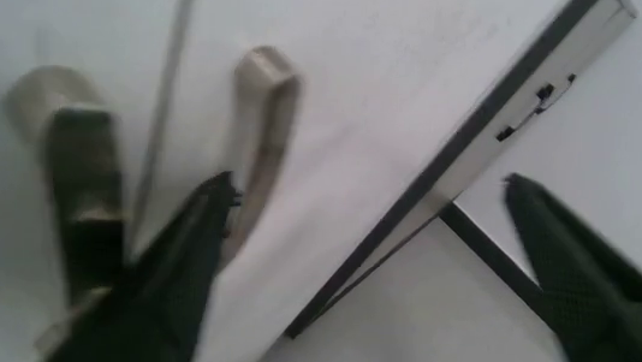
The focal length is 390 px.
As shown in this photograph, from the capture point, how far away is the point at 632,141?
2.798 ft

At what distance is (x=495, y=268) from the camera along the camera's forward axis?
114.6cm

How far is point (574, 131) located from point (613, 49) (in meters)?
0.19

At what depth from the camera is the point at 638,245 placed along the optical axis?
35.57 inches

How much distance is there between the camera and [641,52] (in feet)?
2.62

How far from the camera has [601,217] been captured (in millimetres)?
935

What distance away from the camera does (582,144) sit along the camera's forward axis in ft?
3.00

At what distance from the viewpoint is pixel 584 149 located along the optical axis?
91.5cm

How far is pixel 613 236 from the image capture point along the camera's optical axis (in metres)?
0.93

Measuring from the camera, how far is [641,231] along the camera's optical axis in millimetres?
893

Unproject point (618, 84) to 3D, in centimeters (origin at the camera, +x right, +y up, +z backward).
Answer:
(66.2, 21.4, -83.9)

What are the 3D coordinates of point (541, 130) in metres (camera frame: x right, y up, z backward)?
(0.556, 0.127, -0.960)

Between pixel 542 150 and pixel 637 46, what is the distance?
29.0 centimetres

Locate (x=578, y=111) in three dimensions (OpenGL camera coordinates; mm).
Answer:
(613, 166, -900)
